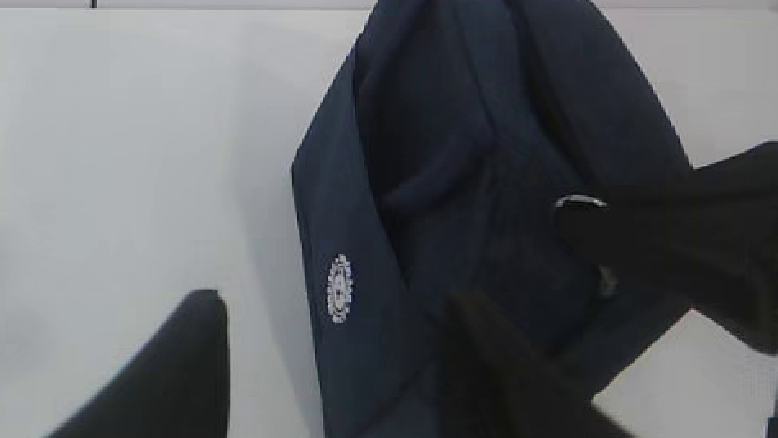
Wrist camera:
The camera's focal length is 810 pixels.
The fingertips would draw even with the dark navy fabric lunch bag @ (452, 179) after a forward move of 197 millimeters.
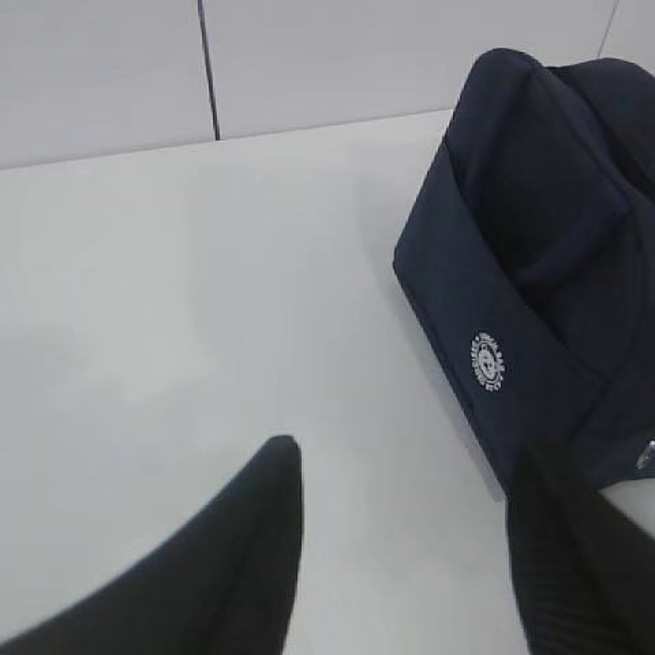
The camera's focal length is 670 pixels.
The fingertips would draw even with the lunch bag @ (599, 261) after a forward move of 207 millimeters.
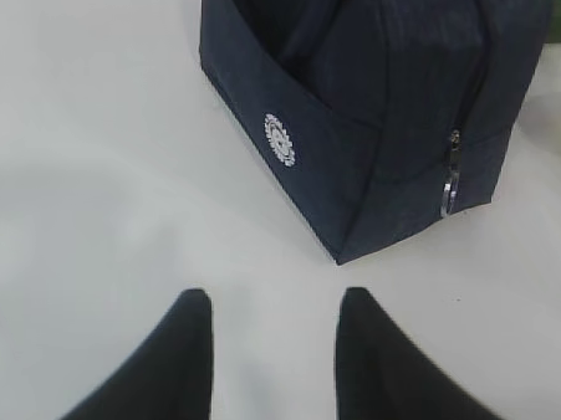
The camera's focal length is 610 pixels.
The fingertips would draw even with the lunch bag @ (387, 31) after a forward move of 172 millimeters.
